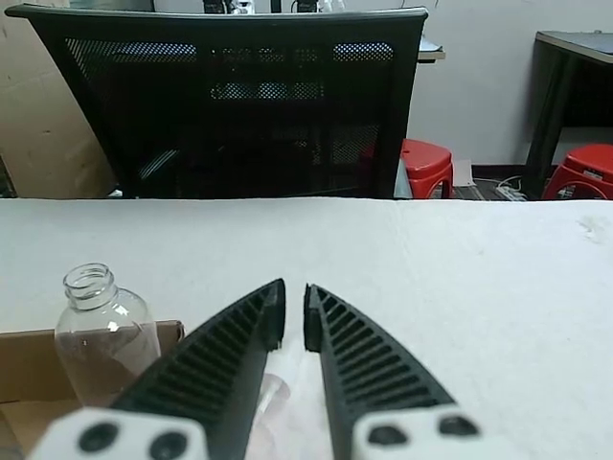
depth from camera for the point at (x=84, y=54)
533 mm
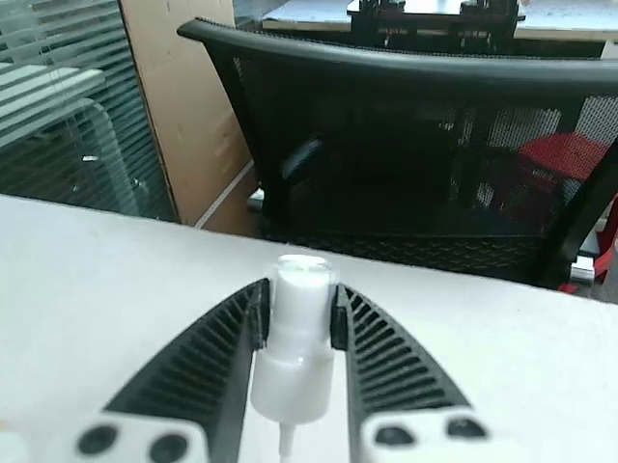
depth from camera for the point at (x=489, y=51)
1003 mm
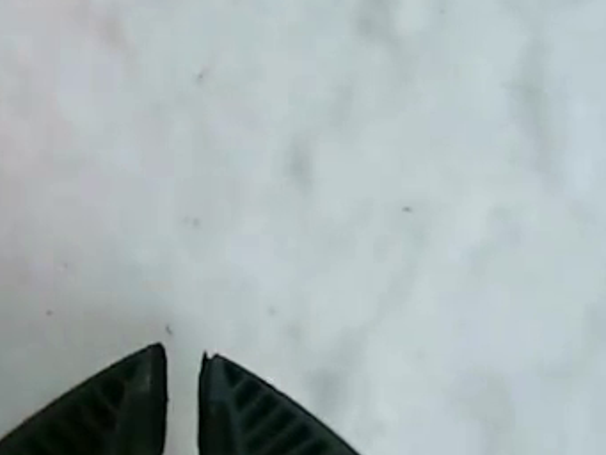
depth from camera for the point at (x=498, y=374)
197 mm
